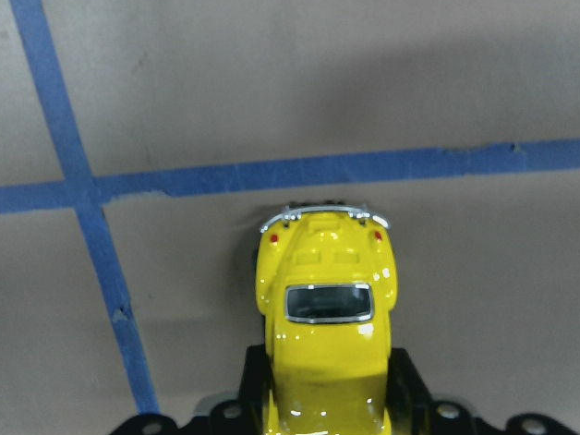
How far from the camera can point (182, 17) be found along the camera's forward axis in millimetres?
129

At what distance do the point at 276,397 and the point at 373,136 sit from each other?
89 mm

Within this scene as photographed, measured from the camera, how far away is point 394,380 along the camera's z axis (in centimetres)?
12.9

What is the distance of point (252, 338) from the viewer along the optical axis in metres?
0.170

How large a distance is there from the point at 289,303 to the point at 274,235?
2.3 centimetres

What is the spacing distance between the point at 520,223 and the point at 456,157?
33 mm

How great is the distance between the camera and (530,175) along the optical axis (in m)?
0.139

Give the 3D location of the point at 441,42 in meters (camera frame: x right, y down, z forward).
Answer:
(0.045, -0.052, 0.127)

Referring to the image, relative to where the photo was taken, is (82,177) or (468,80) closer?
(468,80)

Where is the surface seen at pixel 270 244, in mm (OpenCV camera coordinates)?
(-7, 9, 141)

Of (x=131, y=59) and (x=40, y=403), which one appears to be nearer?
(x=131, y=59)

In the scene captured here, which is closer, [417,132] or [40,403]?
[417,132]

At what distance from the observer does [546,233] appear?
0.146 m

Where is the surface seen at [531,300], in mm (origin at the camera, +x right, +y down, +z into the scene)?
(88, 30, 155)

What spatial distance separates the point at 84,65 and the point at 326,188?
0.286 feet

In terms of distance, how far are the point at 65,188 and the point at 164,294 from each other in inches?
2.06

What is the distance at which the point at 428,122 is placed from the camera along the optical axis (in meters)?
0.135

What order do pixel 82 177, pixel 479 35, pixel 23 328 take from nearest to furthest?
pixel 479 35 < pixel 82 177 < pixel 23 328

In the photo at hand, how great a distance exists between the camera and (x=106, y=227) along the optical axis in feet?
0.515

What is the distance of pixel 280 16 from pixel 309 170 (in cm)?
4.8

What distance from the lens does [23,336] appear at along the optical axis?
0.584 ft

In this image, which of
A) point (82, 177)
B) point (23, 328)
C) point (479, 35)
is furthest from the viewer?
point (23, 328)

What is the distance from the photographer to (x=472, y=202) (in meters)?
0.144
